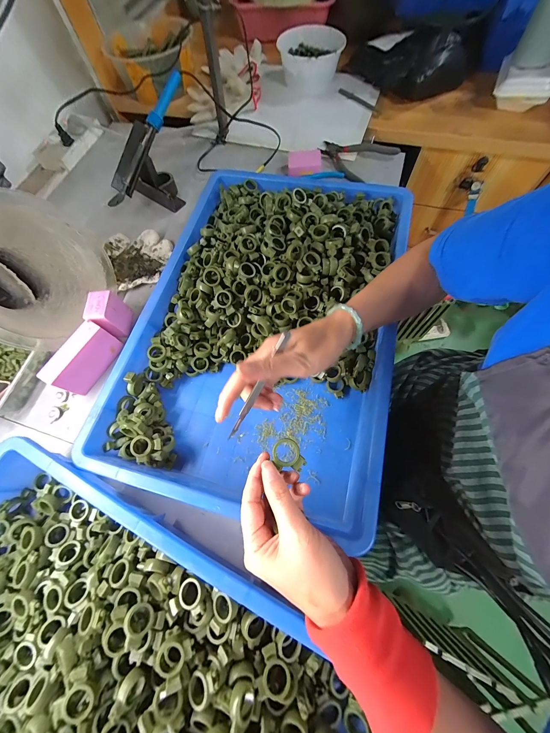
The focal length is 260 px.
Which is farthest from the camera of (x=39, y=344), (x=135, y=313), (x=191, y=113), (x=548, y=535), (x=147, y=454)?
(x=191, y=113)

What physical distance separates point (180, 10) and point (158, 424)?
1.476 meters

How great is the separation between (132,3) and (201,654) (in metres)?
1.623

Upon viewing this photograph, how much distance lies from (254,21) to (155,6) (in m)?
0.360

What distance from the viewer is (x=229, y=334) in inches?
16.27

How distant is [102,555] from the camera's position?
0.306 m

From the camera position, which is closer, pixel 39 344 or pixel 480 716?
pixel 480 716

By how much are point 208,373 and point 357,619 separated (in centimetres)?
34.5

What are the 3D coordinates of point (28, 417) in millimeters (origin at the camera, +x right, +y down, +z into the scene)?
(-406, 84, 435)

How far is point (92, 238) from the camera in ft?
1.474

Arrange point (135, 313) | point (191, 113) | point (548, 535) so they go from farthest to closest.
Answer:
point (191, 113) > point (135, 313) > point (548, 535)

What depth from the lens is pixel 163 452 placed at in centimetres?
35.8

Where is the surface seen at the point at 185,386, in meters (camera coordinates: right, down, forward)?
(-0.147, 0.033, 0.434)

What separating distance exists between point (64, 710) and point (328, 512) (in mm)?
311

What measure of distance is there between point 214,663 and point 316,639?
0.146 metres

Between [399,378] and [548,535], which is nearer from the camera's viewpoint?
[548,535]

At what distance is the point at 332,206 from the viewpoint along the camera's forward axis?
43.8 cm

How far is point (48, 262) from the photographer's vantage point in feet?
1.533

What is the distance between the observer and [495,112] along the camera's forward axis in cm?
65.2

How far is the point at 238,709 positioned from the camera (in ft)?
0.798

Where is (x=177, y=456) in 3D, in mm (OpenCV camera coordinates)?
(-144, 133, 391)

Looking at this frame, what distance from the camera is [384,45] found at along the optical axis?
69.8cm

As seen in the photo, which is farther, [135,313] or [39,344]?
[135,313]
